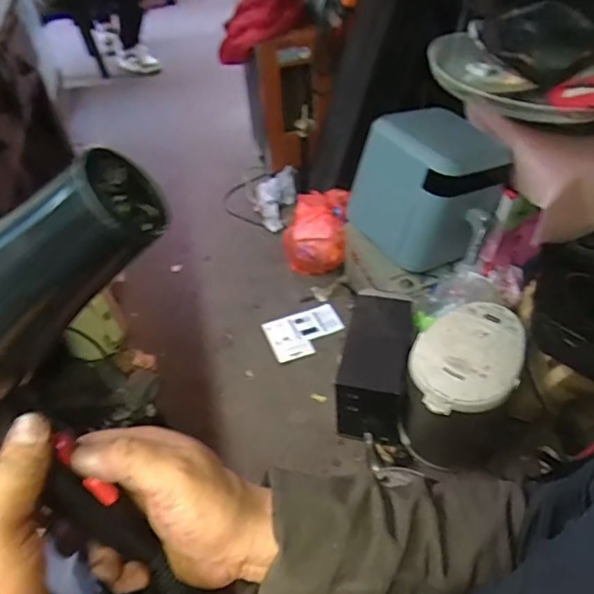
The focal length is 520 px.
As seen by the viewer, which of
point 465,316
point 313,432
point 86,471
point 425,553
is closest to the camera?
point 86,471

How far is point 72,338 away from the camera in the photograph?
139.2 centimetres

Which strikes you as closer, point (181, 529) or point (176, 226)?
point (181, 529)

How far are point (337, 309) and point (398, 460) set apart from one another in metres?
0.52

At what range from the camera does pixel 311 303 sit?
165.0 centimetres

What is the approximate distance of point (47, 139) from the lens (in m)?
1.41

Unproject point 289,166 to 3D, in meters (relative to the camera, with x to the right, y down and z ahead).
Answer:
(-0.030, -0.485, 1.932)

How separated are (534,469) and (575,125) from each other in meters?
0.80

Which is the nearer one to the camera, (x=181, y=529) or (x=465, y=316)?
(x=181, y=529)

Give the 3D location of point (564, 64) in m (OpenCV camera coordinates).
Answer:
(0.668, -0.580, 1.298)

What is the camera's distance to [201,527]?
30.1cm

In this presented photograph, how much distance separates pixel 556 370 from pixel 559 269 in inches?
8.74

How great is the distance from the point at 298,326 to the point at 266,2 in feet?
3.58

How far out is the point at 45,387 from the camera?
1258mm

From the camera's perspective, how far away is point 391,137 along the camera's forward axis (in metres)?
1.25

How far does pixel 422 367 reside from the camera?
1.06 m

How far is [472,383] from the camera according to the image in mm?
1013

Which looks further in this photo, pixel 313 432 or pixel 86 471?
pixel 313 432

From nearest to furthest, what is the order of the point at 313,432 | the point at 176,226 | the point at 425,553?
the point at 425,553
the point at 313,432
the point at 176,226

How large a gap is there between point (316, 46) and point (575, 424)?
1388mm

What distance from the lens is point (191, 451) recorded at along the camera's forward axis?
1.049ft

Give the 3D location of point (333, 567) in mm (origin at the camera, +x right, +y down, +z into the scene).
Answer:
(23, 169, 324)

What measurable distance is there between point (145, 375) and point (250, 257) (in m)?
0.53
